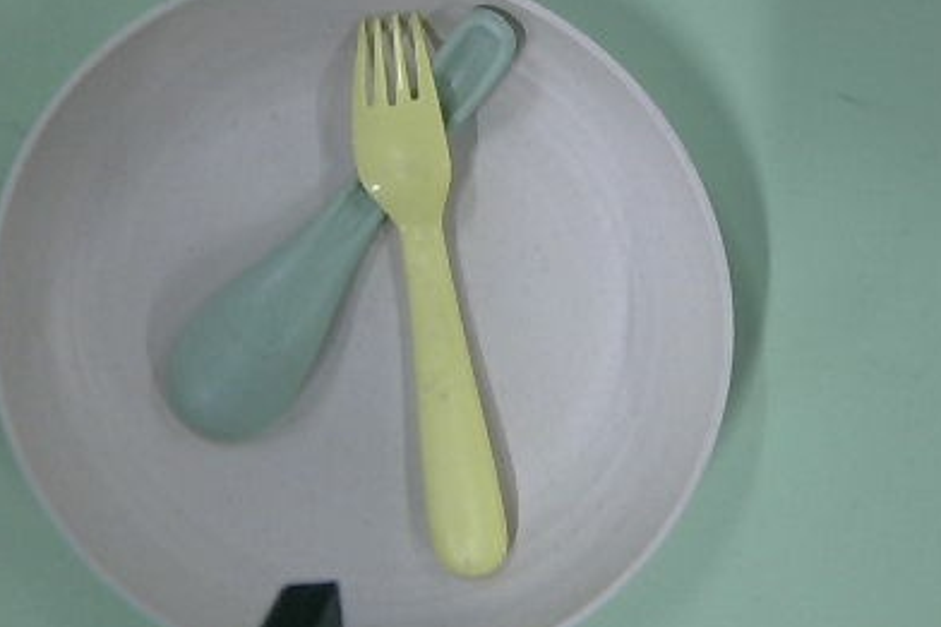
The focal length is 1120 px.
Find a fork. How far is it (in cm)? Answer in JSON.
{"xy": [399, 128], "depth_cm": 29.6}
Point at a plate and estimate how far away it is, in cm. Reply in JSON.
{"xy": [195, 140], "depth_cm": 31.0}
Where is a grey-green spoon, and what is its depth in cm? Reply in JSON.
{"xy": [243, 356], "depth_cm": 31.7}
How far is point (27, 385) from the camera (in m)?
0.308
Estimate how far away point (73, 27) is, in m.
0.309
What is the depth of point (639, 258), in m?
0.317
